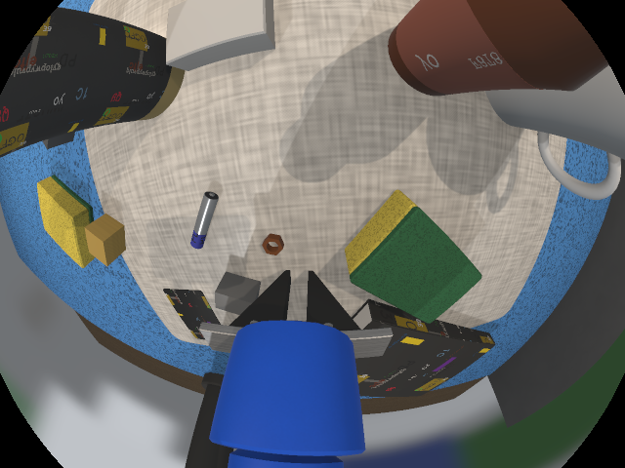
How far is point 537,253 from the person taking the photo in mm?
150

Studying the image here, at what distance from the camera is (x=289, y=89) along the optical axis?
0.100m

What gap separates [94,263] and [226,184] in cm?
25.3

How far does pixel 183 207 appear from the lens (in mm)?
136

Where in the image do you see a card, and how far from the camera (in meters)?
[191, 309], 0.190 meters

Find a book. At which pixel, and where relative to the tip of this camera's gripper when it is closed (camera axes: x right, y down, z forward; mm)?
[415, 352], offset (118, 94, 26)

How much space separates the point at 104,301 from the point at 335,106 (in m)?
0.415

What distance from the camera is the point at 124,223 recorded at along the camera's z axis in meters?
0.144

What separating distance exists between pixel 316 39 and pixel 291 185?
93 mm

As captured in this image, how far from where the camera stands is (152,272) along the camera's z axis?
0.170 metres

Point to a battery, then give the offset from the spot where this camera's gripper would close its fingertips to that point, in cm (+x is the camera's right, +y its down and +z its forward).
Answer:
[204,219], offset (-6.2, -4.1, -2.7)

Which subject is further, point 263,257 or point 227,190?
point 263,257

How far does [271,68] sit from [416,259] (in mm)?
137

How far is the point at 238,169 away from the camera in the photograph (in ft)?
0.405

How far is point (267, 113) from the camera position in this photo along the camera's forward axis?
0.107 meters

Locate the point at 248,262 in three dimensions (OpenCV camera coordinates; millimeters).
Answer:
(-49, 22, 158)

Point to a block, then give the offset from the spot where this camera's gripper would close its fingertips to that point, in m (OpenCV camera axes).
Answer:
(235, 292), offset (-0.047, 0.013, -0.009)

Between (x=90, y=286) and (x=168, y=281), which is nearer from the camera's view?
(x=168, y=281)

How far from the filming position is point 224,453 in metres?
0.168

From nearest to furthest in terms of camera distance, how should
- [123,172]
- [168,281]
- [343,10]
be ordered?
1. [343,10]
2. [123,172]
3. [168,281]

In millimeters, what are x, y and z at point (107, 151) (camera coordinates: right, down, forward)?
(-174, -70, 111)

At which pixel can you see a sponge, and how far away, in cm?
[409, 260], 11.0 cm

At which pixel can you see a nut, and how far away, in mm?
(270, 247), 147 mm
